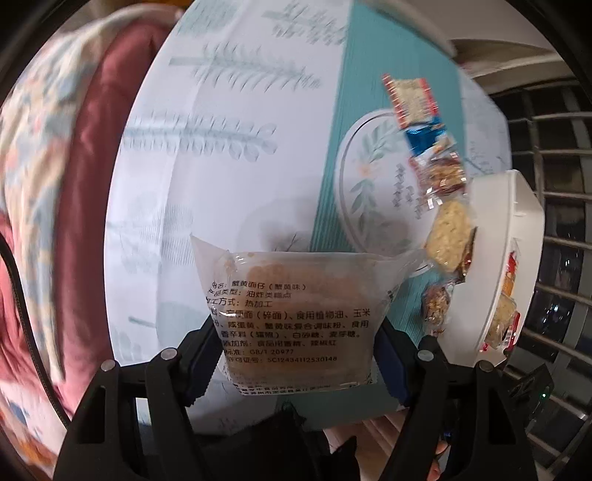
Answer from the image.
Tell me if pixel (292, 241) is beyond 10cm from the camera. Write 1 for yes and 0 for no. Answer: 1
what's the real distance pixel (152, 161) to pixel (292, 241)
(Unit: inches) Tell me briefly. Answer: Pixel (292, 241) lies at a distance from pixel (152, 161) of about 6.2in.
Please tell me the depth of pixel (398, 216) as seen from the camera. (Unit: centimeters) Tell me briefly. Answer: The depth of pixel (398, 216) is 24.2cm.
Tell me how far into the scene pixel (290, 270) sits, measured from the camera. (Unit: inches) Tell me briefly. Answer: The camera is separated from pixel (290, 270) by 3.9in.
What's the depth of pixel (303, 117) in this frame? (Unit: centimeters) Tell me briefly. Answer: From the viewpoint of this photo, pixel (303, 117) is 19.7cm away.
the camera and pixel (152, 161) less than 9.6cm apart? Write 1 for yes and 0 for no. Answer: 0
